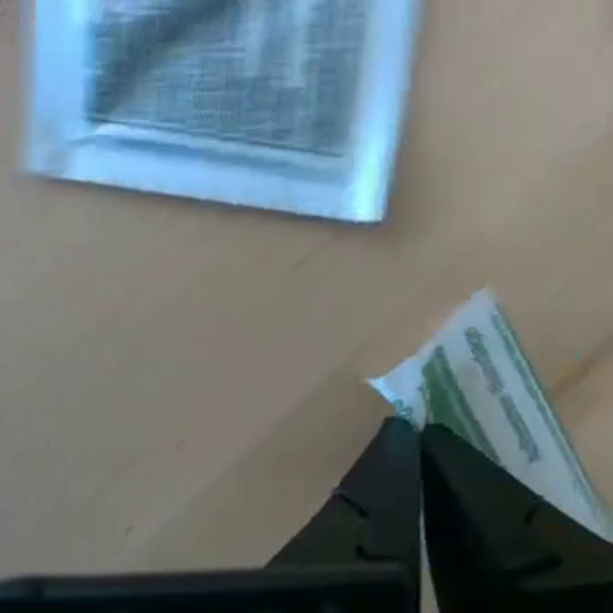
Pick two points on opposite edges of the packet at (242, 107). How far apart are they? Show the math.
True size ≈ 5.7 cm
Edges: (28, 102), (401, 111)
Size in pixels = √((401 − 28)² + (111 − 102)²) = 373 px
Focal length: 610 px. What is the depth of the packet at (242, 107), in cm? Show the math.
Depth = focal length × true size ÷ size in pixels = 610 × 5.7 ÷ 373 = 9.3 cm
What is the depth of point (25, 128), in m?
0.091
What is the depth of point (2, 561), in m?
0.105
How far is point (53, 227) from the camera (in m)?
0.095
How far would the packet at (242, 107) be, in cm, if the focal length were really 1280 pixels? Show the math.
Depth = focal length × true size ÷ size in pixels = 1280 × 5.7 ÷ 373 = 19.6 cm
